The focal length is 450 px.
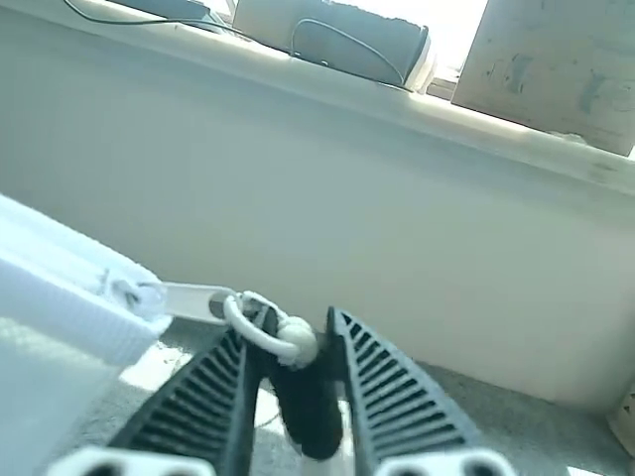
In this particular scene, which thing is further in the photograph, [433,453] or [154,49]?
[154,49]

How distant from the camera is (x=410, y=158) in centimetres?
46.8

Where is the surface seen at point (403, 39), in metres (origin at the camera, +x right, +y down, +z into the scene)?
(0.076, -0.205, 0.461)

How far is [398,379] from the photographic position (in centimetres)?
9.3

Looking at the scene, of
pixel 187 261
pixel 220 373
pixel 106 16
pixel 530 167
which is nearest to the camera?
pixel 220 373

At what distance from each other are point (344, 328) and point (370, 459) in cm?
4.0

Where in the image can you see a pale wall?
[397, 198]

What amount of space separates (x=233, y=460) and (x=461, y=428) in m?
0.041

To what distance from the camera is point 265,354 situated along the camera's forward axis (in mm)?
113

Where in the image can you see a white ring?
(269, 332)

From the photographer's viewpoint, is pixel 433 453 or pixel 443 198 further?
pixel 443 198

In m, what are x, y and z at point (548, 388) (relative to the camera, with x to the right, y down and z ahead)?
(0.272, 0.186, 0.557)

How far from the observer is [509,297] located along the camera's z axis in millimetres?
516

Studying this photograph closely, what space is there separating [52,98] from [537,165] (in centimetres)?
50.3

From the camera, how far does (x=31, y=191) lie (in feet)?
1.647

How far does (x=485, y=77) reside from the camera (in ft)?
1.723

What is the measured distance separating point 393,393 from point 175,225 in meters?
0.458

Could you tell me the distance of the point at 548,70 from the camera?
20.48 inches

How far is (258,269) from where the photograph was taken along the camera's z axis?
0.520 m
